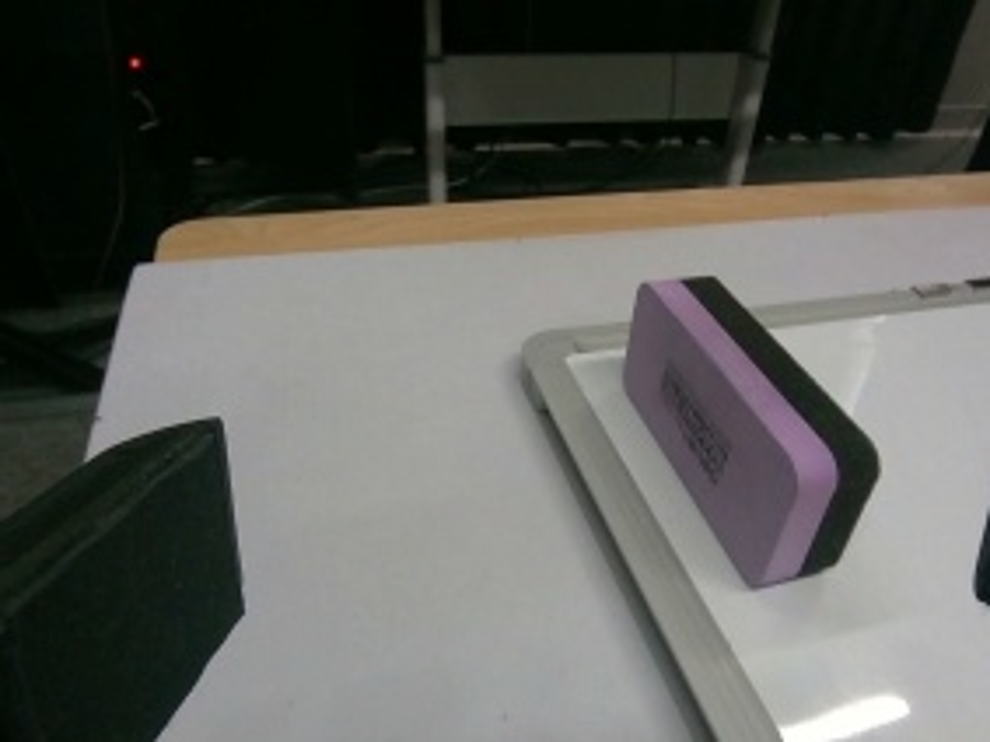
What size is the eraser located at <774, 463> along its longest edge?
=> 10.7 cm.
